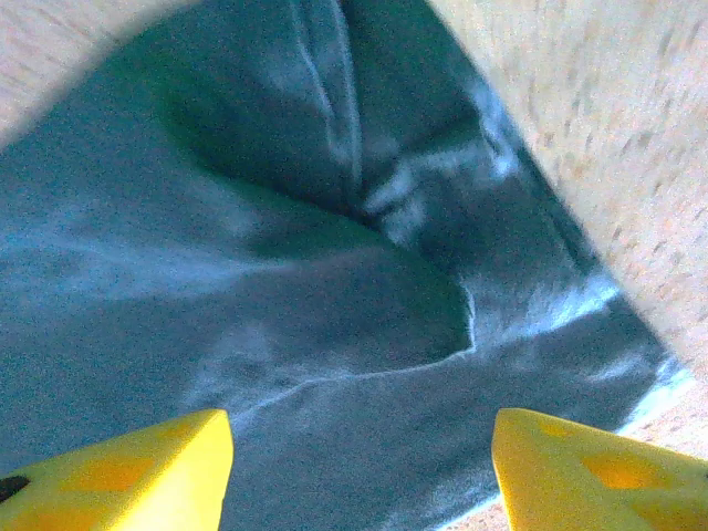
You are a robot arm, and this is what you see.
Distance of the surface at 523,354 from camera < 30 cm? yes
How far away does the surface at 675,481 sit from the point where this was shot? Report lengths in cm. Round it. approximately 6 cm
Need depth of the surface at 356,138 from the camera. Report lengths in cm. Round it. approximately 13 cm
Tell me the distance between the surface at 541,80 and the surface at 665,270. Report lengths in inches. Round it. approximately 3 in
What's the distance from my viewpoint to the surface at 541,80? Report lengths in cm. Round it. approximately 12 cm
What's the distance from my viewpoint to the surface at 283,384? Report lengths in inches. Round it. approximately 6 in
